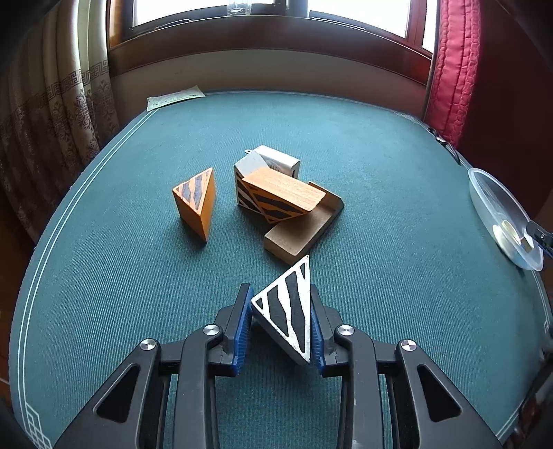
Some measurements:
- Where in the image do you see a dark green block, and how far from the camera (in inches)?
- No dark green block in view, so I can't say.
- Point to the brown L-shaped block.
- column 303, row 228
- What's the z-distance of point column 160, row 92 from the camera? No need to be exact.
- Approx. 18 inches.
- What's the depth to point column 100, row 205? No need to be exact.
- Approx. 7 inches.
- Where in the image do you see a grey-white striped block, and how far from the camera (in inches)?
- column 247, row 172, 6 inches
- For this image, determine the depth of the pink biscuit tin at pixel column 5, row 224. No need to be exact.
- I can't tell, because I don't see any pink biscuit tin.
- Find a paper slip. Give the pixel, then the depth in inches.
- column 174, row 97, 16 inches
